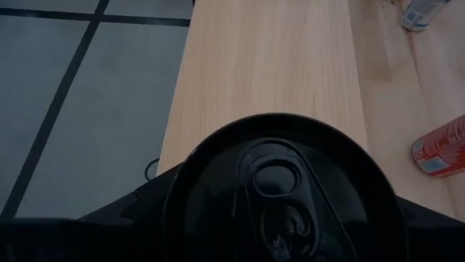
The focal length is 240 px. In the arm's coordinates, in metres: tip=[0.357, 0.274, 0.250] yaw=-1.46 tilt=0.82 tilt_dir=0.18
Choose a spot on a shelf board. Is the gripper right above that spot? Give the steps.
Shelf board: pixel (269, 66)
Spot straight below the gripper: (255, 174)
Gap right in the image ≈ 0.022 m
Gap up in the image ≈ 0.152 m
Image right, in the arm's axes = (cos(yaw), sin(yaw)) = (cos(-1.46), sin(-1.46)) = (0.111, -0.994)
Image up, in the arm's axes = (-sin(yaw), cos(yaw)) = (0.994, 0.111)
Move = gap right × image right + gap up × image up = 0.022 × (0.111, -0.994) + 0.152 × (0.994, 0.111) = (0.154, -0.005) m
New position = tip + move = (0.357, 0.274) + (0.154, -0.005) = (0.511, 0.269) m
Length of the move = √(0.154² + (-0.005)²) = 0.154 m
Lined up (within 0.02 m)? 0.154 ≥ 0.02, so no
